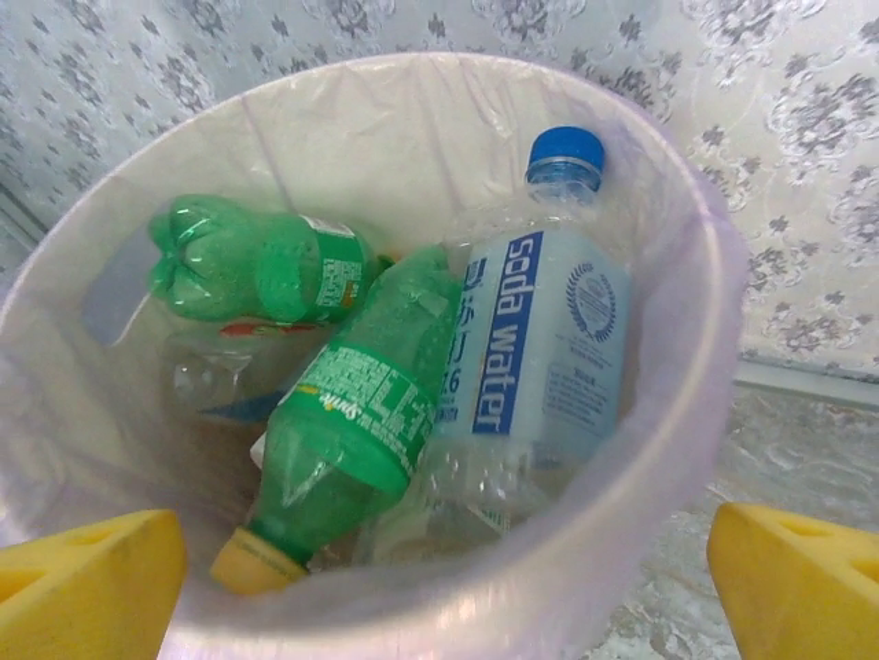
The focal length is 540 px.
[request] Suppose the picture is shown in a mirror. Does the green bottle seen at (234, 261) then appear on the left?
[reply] no
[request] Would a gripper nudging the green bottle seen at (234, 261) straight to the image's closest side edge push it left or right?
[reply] left
